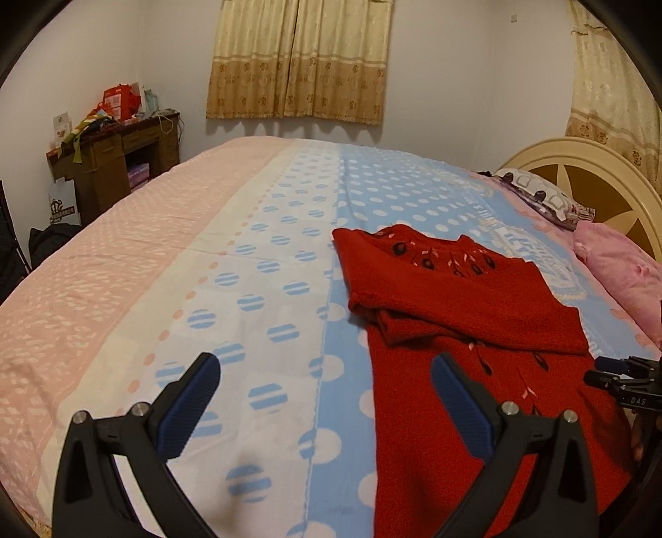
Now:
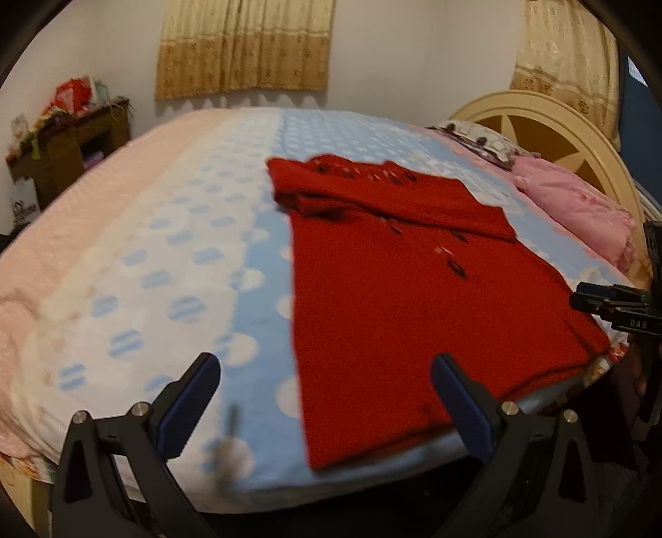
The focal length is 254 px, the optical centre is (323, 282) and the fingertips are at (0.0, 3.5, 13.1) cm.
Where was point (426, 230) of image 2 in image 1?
[512, 358]
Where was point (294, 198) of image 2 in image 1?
[376, 314]
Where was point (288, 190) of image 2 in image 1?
[368, 302]
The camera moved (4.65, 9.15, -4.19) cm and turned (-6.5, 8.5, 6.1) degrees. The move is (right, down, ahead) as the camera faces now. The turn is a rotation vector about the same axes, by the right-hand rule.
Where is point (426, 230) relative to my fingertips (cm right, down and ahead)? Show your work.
In image 1: (512, 358)
Lens distortion: too large to triangulate
Depth by eye ≈ 26.2 cm
Right of the camera ≈ 11.4 cm
Down from the camera ≈ -5.8 cm
Offset = (right, down, depth) - fingertips = (11.4, -5.8, 26.2) - (0.0, 3.5, 13.1) = (11.4, -9.3, 13.1) cm
Between the fingers? no
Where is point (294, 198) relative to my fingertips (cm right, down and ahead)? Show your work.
In image 1: (376, 314)
Lens distortion: small
Without the rotation = (376, 314) rotated by (6.5, -8.5, -6.1) degrees = (339, 281)
Parallax in y = 281 - 198 = 83 px
Pixels from centre = 281 - 282 = -1 px
Depth = (focal length · move down - pixels from centre · move ahead) / parallax = (254 · 9.15 - (-1) · (-4.19)) / 83 = (2324.1 - 4.19) / 83 = 2319.91 / 83 = 28.0 cm
Right of the camera ≈ -3.4 cm
Down from the camera ≈ -9.7 cm
Offset = (right, down, depth) - fingertips = (-3.4, -9.7, 28.0) - (0.0, 3.5, 13.1) = (-3.4, -13.2, 14.9) cm
Between the fingers? no
